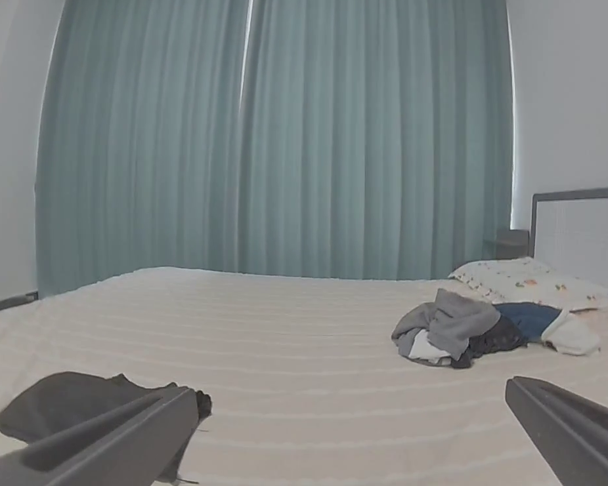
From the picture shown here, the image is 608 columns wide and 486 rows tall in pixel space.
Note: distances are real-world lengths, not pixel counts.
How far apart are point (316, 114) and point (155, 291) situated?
1.321 meters

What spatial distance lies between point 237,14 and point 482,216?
2037 millimetres

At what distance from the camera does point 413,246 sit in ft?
6.385

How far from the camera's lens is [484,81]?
70.33 inches

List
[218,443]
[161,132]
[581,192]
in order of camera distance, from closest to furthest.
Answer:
[218,443], [581,192], [161,132]

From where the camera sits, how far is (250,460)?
0.421m

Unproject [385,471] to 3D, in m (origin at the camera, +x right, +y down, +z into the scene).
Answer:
(0.100, 0.301, 0.394)

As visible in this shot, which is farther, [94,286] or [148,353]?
[94,286]

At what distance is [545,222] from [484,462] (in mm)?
1451

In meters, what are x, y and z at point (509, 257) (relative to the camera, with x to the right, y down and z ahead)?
(1.168, 0.097, 1.735)

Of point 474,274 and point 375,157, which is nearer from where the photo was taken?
point 474,274

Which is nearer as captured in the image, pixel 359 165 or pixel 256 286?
pixel 256 286

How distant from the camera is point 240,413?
534mm

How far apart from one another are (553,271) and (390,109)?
4.141ft

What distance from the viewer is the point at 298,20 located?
189.3 cm

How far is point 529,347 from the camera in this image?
2.433 feet

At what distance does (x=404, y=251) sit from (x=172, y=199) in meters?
1.474

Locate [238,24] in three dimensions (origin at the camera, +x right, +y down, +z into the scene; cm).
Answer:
(-45.5, -139.1, 193.8)

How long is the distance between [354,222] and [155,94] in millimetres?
1547

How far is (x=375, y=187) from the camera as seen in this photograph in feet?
6.353

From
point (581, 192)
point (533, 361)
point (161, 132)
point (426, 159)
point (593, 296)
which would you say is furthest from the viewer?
point (161, 132)

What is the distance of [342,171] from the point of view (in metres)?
1.950

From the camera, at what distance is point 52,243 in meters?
2.251
